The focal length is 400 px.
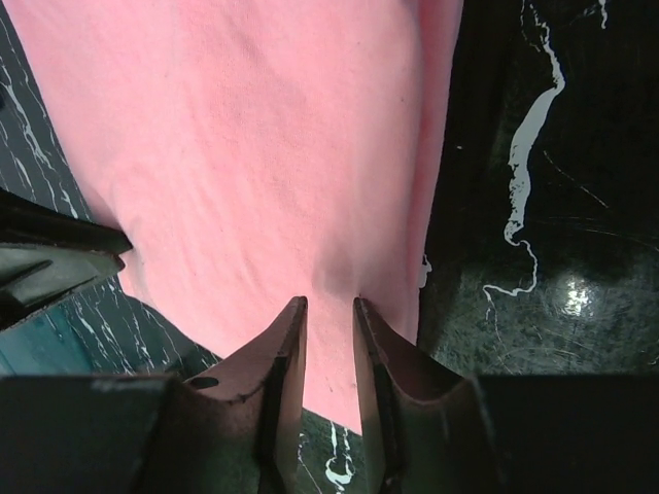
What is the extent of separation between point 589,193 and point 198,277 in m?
0.170

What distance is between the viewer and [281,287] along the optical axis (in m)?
0.172

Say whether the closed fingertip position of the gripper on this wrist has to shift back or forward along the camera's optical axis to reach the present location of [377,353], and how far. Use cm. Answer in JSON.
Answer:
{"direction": "back", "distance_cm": 5.7}

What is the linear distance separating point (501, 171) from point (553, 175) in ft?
0.047

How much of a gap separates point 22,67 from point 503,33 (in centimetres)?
30.9

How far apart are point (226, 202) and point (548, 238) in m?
0.121

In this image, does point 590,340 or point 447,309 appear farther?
point 447,309

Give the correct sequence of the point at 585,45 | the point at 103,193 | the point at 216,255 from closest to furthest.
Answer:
the point at 585,45 → the point at 216,255 → the point at 103,193

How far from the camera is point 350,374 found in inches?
6.68

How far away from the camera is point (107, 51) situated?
17.5cm

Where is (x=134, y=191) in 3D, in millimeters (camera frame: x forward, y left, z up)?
(208, 103, 31)

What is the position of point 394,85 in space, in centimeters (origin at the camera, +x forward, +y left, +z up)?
(10.8, -1.6, 4.4)

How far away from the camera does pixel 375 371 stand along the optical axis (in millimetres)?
91

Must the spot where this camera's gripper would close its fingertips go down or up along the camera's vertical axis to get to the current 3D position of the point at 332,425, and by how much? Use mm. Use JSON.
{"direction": "down", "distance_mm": 89}

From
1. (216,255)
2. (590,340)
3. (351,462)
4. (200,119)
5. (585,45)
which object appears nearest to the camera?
(585,45)

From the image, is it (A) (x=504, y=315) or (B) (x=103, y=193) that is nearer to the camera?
(A) (x=504, y=315)

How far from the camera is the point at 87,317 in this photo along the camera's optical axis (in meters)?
0.446

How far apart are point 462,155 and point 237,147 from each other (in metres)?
0.081

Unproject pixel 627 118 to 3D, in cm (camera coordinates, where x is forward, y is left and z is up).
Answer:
(10.1, -7.4, 3.3)

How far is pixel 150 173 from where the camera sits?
0.193 meters

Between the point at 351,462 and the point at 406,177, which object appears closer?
the point at 406,177

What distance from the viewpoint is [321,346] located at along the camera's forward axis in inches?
6.78

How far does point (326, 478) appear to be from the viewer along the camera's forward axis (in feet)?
0.945

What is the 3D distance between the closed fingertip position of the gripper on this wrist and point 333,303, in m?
0.010

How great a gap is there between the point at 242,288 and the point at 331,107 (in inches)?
3.81

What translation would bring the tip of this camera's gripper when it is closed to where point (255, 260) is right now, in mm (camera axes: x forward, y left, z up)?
(24, 31, 15)

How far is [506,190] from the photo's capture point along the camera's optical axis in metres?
0.126
